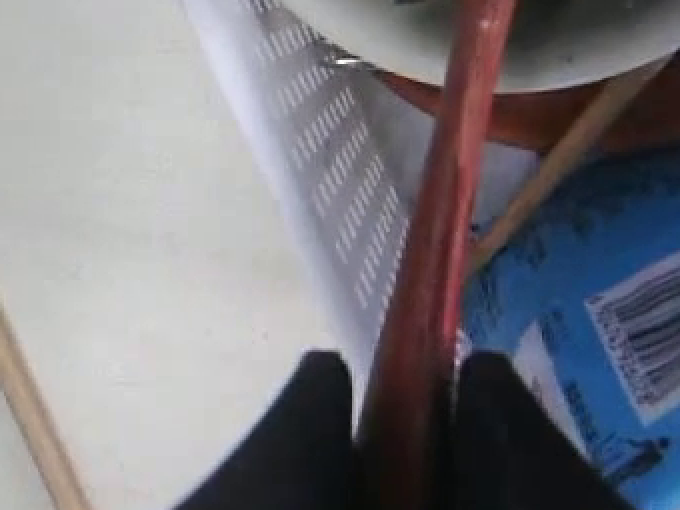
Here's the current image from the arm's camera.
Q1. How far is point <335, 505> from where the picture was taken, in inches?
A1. ~3.5 in.

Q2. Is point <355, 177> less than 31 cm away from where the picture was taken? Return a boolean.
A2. True

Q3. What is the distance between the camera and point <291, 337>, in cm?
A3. ~27.9 cm.

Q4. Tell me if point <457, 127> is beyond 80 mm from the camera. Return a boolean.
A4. True

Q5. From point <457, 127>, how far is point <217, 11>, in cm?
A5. ~6.7 cm.

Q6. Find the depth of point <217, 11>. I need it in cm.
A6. ~16.9 cm.

